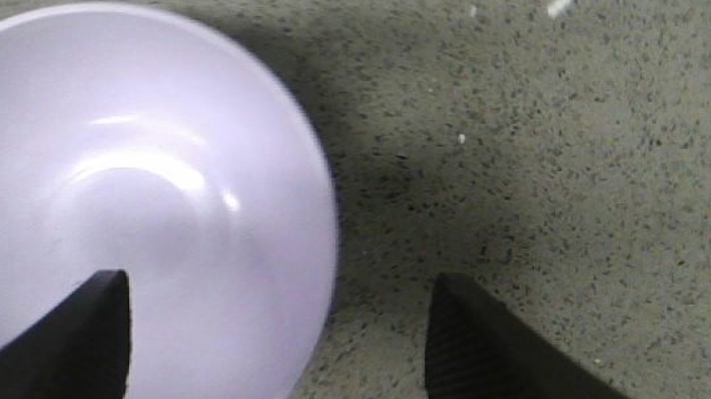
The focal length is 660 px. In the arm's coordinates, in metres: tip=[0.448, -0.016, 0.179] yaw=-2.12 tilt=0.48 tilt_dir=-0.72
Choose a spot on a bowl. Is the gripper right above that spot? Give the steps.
Bowl: at (79, 140)
Going straight down, the gripper lands at: (255, 279)
Error right in the image ≈ -0.059 m
Error up in the image ≈ 0.045 m
Image right, in the arm's axes = (cos(yaw), sin(yaw)) = (cos(-2.12), sin(-2.12)) = (-0.522, -0.853)
Image up, in the arm's axes = (-sin(yaw), cos(yaw)) = (0.853, -0.522)
Move = error right · image right + error up · image up = -0.059 · (-0.522, -0.853) + 0.045 · (0.853, -0.522) = (0.069, 0.027) m
New position = tip + move = (0.448, -0.016) + (0.069, 0.027) = (0.517, 0.011) m
Length of the move = √(0.069² + 0.027²) = 0.074 m
Lined up (within 0.02 m)? 0.074 ≥ 0.02, so no
